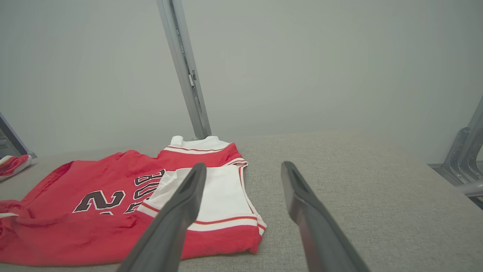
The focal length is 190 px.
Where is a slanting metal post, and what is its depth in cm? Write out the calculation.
Location: (198, 116)
Endpoints: (176, 70), (195, 65)
Span in pixels = sqrt((195 - 176)**2 + (70 - 65)**2) = 20 px
Real span ~ 7.3 cm
Distance from the camera = focal length * real span / span in pixels = 190 * 7.3 / 20 = 69.3 cm
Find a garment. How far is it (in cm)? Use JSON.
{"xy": [74, 225], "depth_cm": 23.7}
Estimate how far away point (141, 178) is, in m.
0.33
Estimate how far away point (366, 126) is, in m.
0.69
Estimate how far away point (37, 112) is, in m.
0.83
